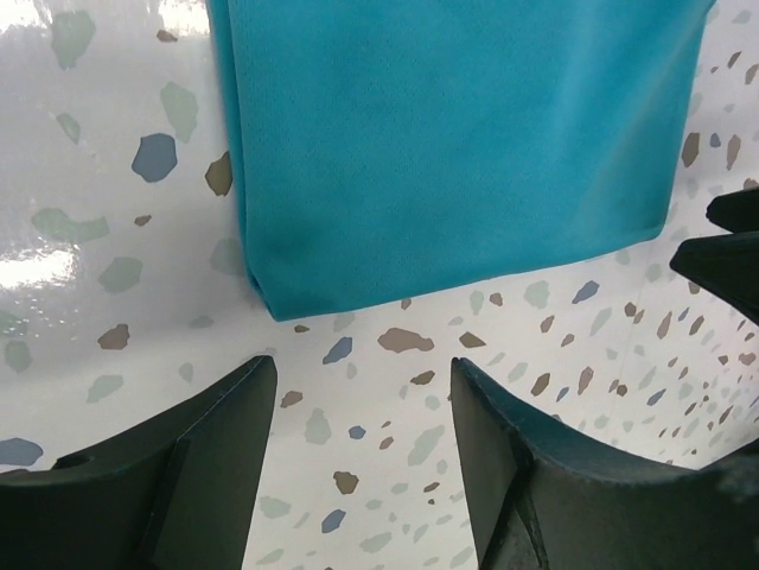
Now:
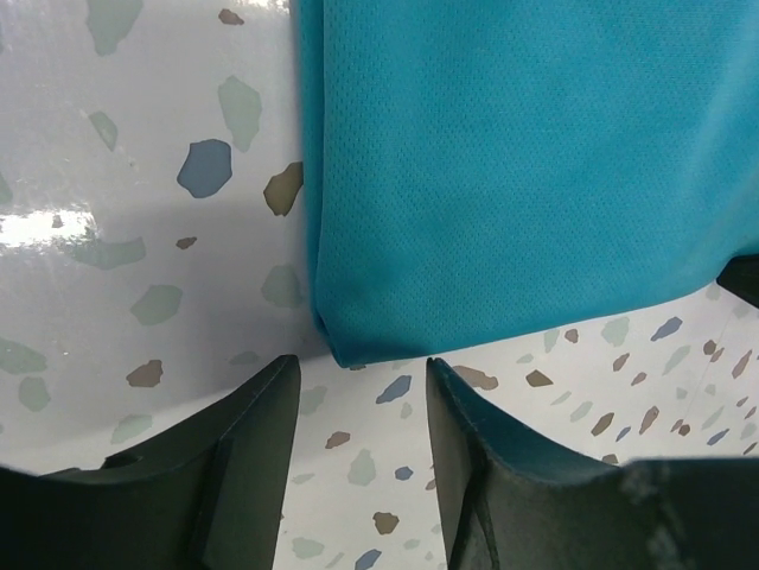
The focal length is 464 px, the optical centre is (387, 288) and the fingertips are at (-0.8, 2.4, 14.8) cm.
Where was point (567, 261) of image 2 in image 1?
[463, 222]
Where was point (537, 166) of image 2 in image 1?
[426, 142]
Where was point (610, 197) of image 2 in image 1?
[491, 165]
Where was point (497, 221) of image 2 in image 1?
[398, 190]
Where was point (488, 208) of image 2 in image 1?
[388, 179]
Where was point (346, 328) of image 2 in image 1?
[279, 289]
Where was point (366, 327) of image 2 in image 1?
[295, 288]
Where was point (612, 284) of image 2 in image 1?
[507, 242]
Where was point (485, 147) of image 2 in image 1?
[379, 127]
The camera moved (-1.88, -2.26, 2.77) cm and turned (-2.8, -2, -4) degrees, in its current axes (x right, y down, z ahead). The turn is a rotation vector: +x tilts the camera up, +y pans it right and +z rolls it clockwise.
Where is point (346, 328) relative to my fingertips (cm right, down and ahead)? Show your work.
Match in image 1: (279, 289)
Lens distortion: small
Corrected for the turn = (279, 289) rotated by (2.8, 2, 4) degrees = (297, 259)
Shift in y = 259 - 328 = -69 px
Pixels from centre = 259 - 288 = -29 px
Depth = (focal length * move down - pixels from centre * move ahead) / shift = (464 * (-2.26) - (-29) * 2.77) / (-69) = (-1048.64 - (-80.33)) / (-69) = -968.31 / (-69) = 14.0 cm
Right of the camera = (x - centre x) * depth / focal length = (346 - 387) * 14.0 / 464 = -1.2 cm
Down from the camera = (y - centre y) * depth / focal length = (328 - 288) * 14.0 / 464 = 1.2 cm
From the fingertips = (right, down, depth) - fingertips = (-1.2, 1.2, 14.0) - (-0.8, 2.4, 14.8) = (-0.4, -1.2, -0.8) cm
Would the fingertips close on that exact spot? maybe
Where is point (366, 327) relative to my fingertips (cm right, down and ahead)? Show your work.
Match in image 1: (295, 288)
Lens distortion: small
Corrected for the turn = (295, 288) rotated by (2.8, 2, 4) degrees = (313, 260)
Shift in y = 260 - 327 = -67 px
Pixels from centre = 260 - 288 = -28 px
Depth = (focal length * move down - pixels from centre * move ahead) / shift = (464 * (-2.26) - (-28) * 2.77) / (-67) = (-1048.64 - (-77.56)) / (-67) = -971.08 / (-67) = 14.5 cm
Right of the camera = (x - centre x) * depth / focal length = (366 - 387) * 14.5 / 464 = -0.7 cm
Down from the camera = (y - centre y) * depth / focal length = (327 - 288) * 14.5 / 464 = 1.2 cm
From the fingertips = (right, down, depth) - fingertips = (-0.7, 1.2, 14.5) - (-0.8, 2.4, 14.8) = (0.1, -1.2, -0.3) cm
Would the fingertips close on that exact spot? maybe
